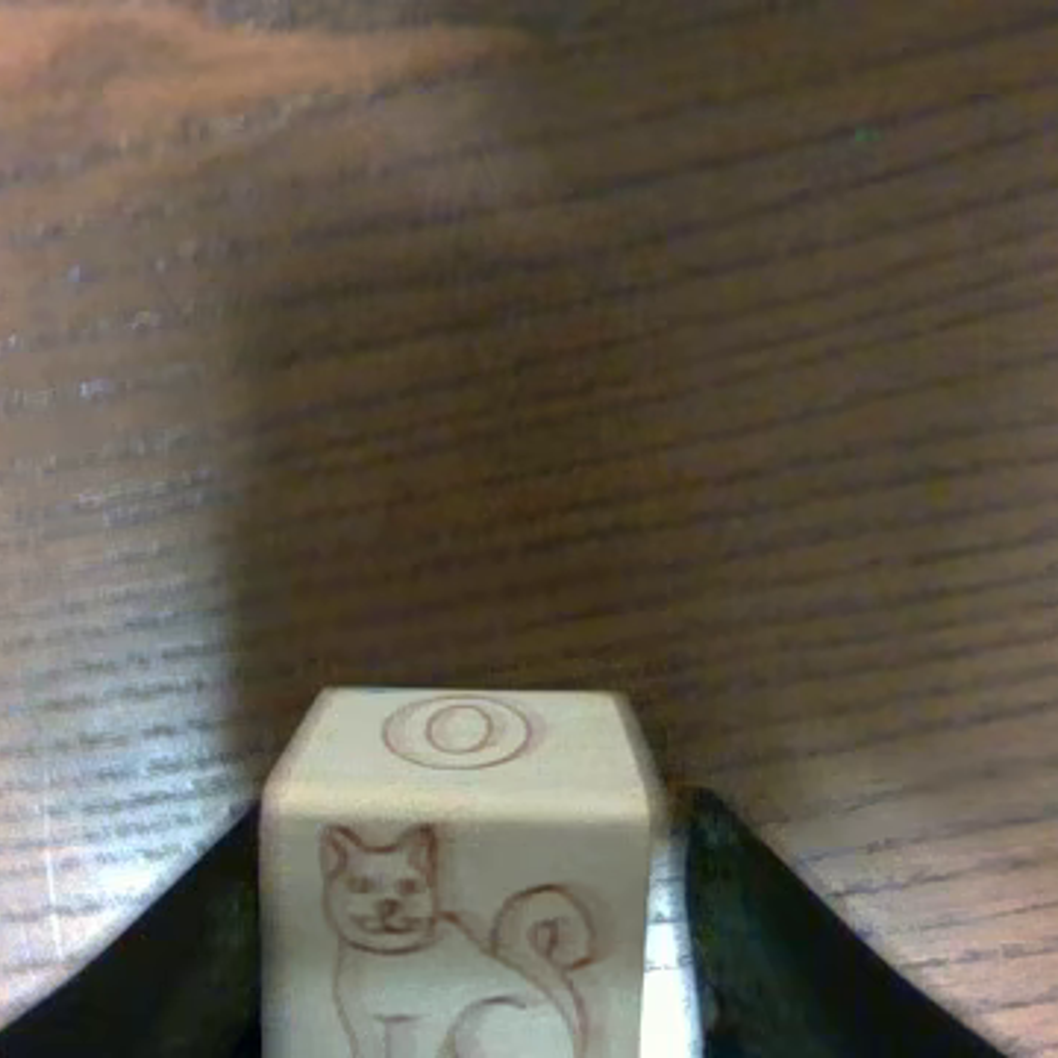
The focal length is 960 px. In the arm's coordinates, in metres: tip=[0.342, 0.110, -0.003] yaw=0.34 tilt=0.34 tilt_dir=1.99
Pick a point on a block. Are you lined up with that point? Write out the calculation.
Block: pixel (462, 803)
Spot straight below the gripper: (468, 875)
Error right in the picture ≈ 0.000 m
Error up in the picture ≈ 0.015 m
Picture right, in the arm's axes = (cos(yaw), sin(yaw)) = (cos(0.34), sin(0.34)) = (0.943, 0.333)
Picture up, in the arm's axes = (-sin(yaw), cos(yaw)) = (-0.333, 0.943)
Move = error right * picture right + error up * picture up = 0.000 * (0.943, 0.333) + 0.015 * (-0.333, 0.943) = (-0.005, 0.014) m
New position = tip + move = (0.342, 0.110) + (-0.005, 0.014) = (0.337, 0.124) m
Length of the move = sqrt((-0.005)^2 + 0.014^2) = 0.015 m
Lined up (within 0.02 m)? 0.015 < 0.02, so yes
